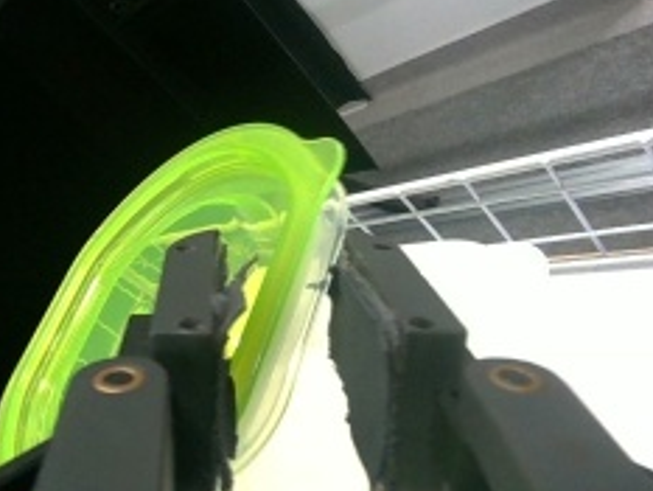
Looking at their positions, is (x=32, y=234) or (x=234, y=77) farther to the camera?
(x=234, y=77)

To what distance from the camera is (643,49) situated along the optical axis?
1455mm

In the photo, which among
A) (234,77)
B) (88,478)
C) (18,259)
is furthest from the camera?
(234,77)

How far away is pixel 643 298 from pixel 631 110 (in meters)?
1.302

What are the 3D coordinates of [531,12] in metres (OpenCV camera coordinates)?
(0.537, -0.624, 1.740)

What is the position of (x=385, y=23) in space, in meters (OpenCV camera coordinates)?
(0.166, -0.660, 1.868)

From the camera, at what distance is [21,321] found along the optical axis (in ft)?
3.607

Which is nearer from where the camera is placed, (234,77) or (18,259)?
(18,259)

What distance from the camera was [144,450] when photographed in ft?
0.191

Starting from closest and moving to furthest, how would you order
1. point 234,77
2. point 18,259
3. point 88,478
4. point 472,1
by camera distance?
point 88,478 < point 18,259 < point 234,77 < point 472,1

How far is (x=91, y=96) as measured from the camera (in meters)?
1.270

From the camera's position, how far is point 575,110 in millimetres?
1449

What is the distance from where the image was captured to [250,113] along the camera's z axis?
1584mm

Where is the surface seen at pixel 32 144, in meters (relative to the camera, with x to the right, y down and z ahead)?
(-0.596, -0.205, 1.157)

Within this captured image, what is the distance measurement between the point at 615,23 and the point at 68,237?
1.350m

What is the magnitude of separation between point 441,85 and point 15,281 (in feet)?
4.150

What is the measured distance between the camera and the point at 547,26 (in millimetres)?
1685

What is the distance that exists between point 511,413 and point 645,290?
164 mm

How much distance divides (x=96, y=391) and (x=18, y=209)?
120.8 cm

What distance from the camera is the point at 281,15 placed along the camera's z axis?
1.816 meters

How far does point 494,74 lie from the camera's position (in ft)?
5.544

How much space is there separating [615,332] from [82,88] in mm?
1270
